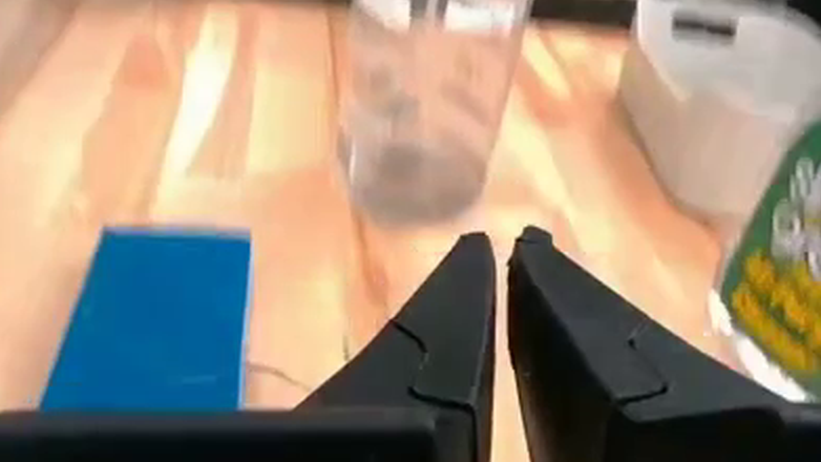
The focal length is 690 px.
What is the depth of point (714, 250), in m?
0.392
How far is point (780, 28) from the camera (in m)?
0.541
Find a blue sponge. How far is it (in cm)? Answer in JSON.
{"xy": [154, 341], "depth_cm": 25.3}
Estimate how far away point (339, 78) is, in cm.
48.7
